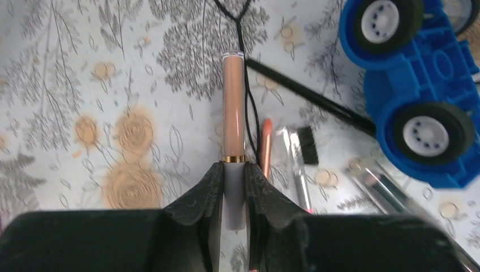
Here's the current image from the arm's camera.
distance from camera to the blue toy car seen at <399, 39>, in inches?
3.6 in

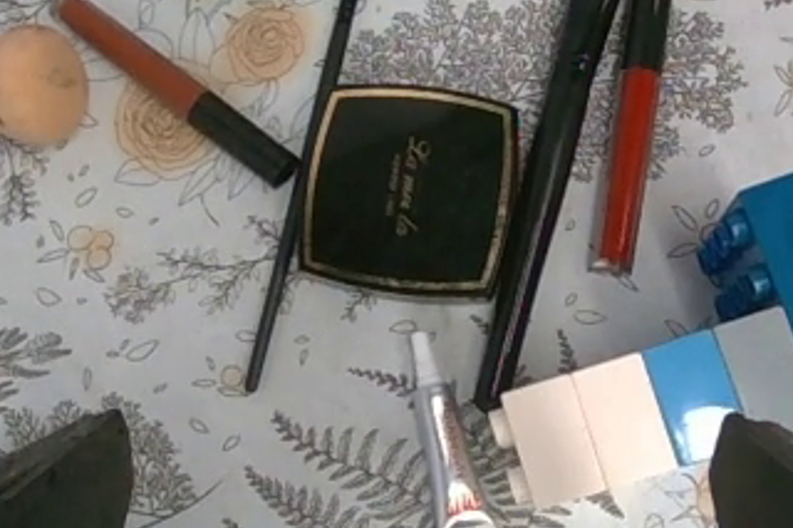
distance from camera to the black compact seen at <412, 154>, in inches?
13.2 in

